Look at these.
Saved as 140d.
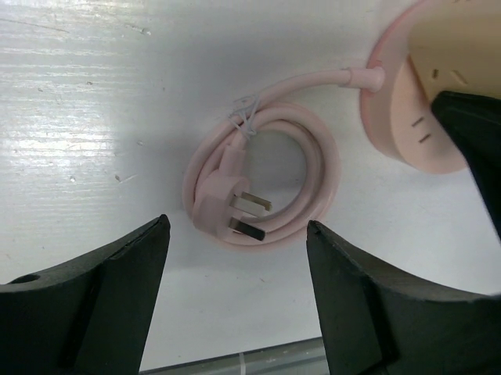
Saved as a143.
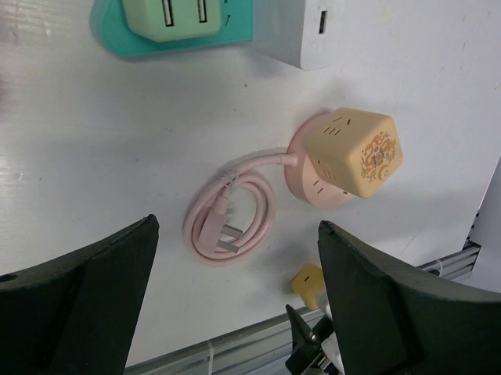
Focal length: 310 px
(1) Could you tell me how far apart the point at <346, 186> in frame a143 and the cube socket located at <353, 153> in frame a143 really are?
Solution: The 3D distance between the point at <346, 186> in frame a143 and the cube socket located at <353, 153> in frame a143 comes to 43 mm.
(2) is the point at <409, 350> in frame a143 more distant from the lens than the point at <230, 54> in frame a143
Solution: no
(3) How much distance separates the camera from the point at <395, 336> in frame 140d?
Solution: By my estimate, the point at <395, 336> in frame 140d is 62 mm from the camera.
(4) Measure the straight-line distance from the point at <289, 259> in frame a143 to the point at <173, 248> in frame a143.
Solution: The 3D distance between the point at <289, 259> in frame a143 and the point at <173, 248> in frame a143 comes to 153 mm.
